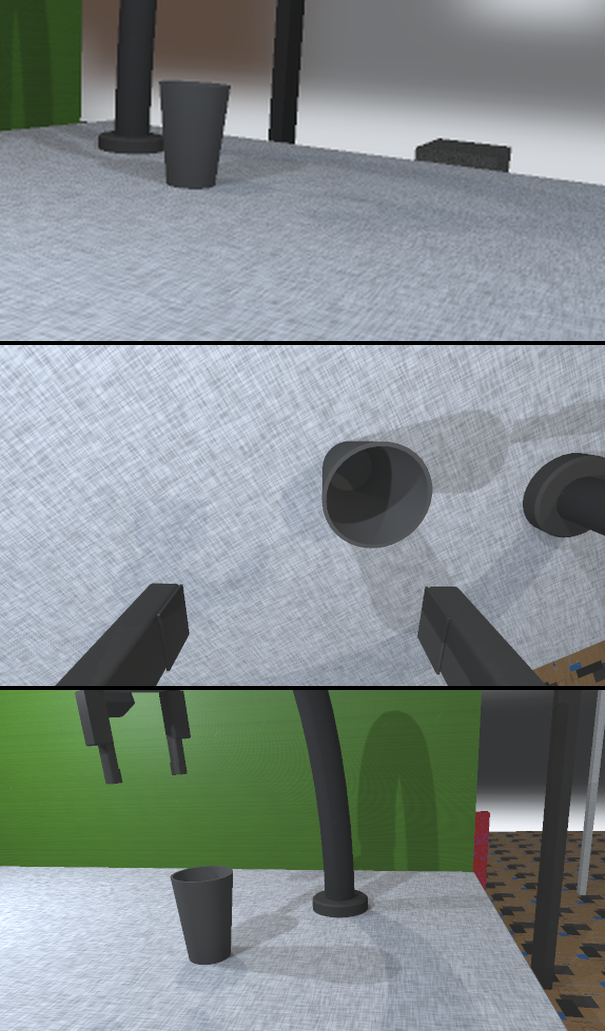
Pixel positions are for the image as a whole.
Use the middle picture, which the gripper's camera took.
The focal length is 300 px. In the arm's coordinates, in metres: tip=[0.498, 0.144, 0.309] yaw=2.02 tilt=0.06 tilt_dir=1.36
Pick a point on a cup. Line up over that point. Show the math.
Cup: at (375, 492)
Going straight down, the gripper lands at: (294, 465)
Error right in the picture ≈ 0.076 m
Error up in the picture ≈ -0.020 m
Picture right, in the arm's axes = (cos(yaw), sin(yaw)) = (cos(2.02), sin(2.02)) = (-0.434, 0.901)
Picture up, in the arm's axes = (-sin(yaw), cos(yaw)) = (-0.901, -0.434)
Move = error right × picture right + error up × picture up = 0.076 × (-0.434, 0.901) + (-0.020) × (-0.901, -0.434) = (-0.015, 0.077) m
New position = tip + move = (0.498, 0.144) + (-0.015, 0.077) = (0.483, 0.221) m
Length of the move = √((-0.015)² + 0.077²) = 0.078 m
Lined up already (within 0.02 m)? 0.078 ≥ 0.02, so no
